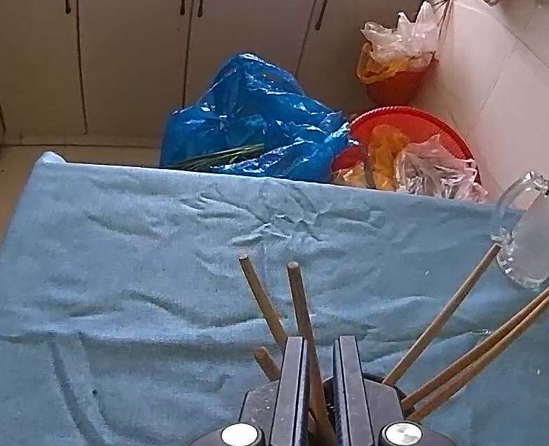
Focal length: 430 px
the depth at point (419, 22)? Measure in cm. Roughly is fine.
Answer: ~101 cm.
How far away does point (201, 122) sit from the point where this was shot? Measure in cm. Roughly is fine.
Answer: ~77 cm.
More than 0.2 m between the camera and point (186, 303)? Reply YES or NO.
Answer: YES.
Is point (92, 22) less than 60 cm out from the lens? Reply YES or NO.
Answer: NO.
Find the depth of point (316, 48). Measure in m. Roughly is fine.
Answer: ~1.33 m.
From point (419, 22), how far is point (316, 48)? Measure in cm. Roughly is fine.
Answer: ~40 cm.
